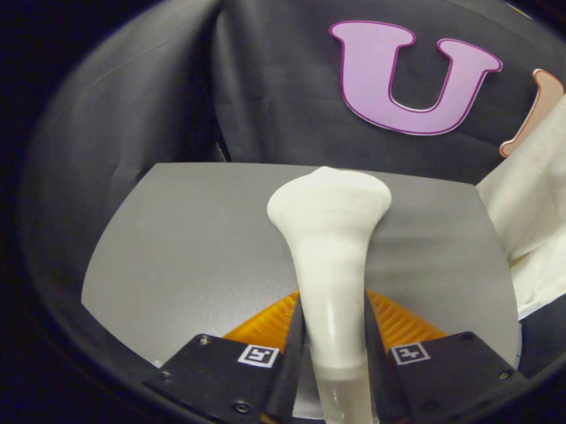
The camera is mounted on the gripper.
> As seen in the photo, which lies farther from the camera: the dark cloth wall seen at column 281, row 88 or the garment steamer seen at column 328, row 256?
The dark cloth wall.
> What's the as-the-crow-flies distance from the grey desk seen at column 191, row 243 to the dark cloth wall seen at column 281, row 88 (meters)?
0.399 metres.
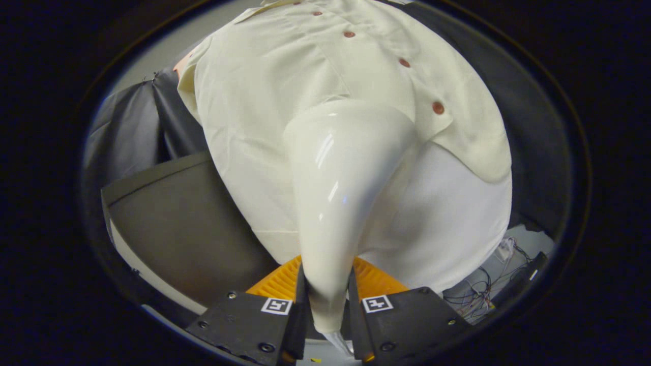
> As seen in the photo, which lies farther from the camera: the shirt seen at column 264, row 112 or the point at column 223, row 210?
The point at column 223, row 210.
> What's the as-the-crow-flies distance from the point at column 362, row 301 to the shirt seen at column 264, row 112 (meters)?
0.204 metres.
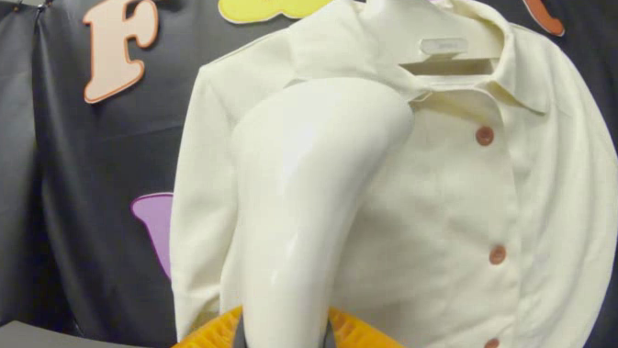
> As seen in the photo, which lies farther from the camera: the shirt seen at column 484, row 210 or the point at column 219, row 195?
The point at column 219, row 195.
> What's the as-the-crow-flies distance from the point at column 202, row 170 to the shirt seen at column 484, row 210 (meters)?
0.197 metres.
